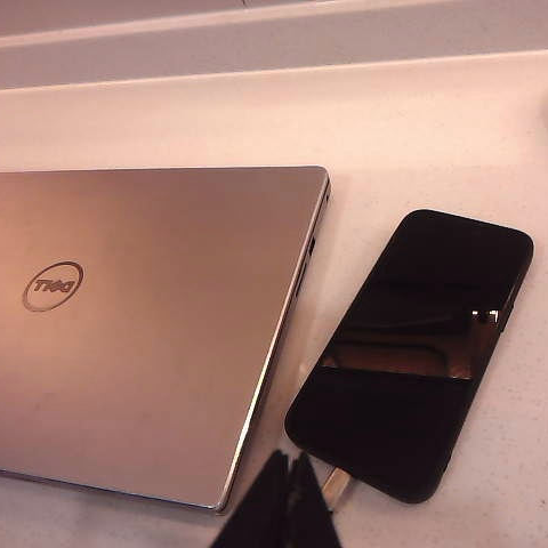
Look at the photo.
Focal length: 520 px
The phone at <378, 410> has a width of 7.9 centimeters.
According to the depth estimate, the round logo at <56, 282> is 33.7 centimeters from the camera.
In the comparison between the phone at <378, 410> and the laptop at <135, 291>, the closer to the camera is the phone.
